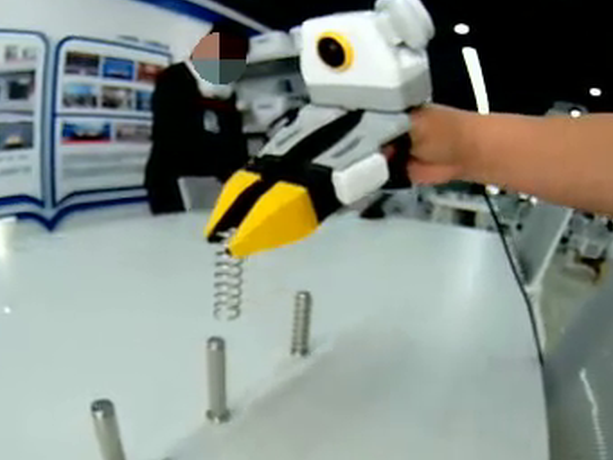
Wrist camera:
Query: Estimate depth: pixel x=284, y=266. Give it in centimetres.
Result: 64.2
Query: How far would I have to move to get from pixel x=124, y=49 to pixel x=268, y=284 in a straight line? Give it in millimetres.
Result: 2438
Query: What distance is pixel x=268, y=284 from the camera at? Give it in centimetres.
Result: 53.4
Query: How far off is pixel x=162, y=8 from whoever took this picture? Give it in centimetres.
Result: 239.6
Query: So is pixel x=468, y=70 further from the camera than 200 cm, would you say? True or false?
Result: True.
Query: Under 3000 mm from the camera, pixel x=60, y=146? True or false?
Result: True.
